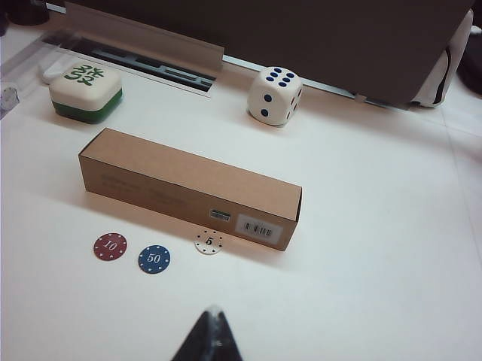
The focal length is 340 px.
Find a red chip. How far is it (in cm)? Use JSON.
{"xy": [110, 245], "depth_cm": 43.3}
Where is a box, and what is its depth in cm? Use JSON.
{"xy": [189, 186], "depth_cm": 43.7}
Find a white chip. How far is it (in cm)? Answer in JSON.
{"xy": [209, 242], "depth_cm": 46.0}
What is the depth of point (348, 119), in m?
0.73
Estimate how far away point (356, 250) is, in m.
0.50
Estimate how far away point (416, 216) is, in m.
0.56
